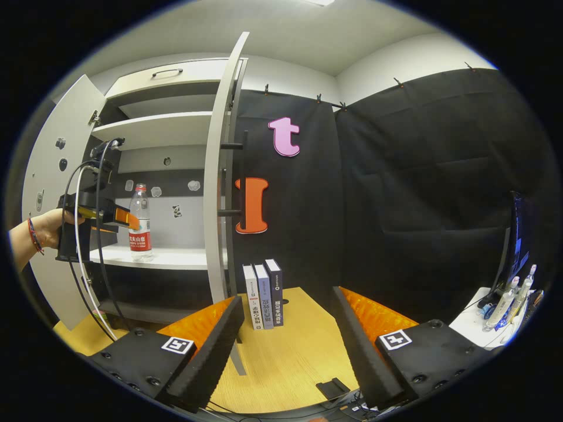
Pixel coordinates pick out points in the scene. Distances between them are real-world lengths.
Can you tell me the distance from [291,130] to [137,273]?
4.018 feet

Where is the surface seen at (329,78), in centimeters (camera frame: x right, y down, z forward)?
(53.8, -171.8, 156.8)

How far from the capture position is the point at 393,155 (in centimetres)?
82.7

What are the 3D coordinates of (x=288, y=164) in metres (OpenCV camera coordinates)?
(0.042, -0.303, 1.045)

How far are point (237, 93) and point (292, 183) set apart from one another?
27.35 inches

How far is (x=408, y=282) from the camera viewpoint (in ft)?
2.409

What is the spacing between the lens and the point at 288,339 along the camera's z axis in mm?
554

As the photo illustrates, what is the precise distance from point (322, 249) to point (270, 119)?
958 mm

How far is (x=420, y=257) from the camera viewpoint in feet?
2.303

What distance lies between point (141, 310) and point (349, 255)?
1139mm

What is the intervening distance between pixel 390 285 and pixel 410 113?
1.063 metres

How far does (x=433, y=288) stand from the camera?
60.7cm

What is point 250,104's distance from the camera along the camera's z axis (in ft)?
3.281

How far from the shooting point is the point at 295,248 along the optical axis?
3.423 ft

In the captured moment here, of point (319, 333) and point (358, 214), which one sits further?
point (358, 214)

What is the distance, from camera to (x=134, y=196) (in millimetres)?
409

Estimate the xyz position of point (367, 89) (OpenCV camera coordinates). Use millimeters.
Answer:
(831, -1346, 1319)

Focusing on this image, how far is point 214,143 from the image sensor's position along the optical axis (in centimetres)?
22.0

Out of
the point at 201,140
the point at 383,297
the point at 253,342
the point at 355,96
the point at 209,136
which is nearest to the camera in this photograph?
the point at 209,136

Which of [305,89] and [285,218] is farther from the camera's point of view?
[305,89]

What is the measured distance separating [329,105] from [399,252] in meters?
1.217

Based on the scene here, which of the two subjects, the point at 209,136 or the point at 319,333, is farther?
the point at 319,333

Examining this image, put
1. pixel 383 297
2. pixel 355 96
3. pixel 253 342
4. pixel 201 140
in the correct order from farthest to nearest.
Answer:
pixel 355 96 → pixel 383 297 → pixel 201 140 → pixel 253 342
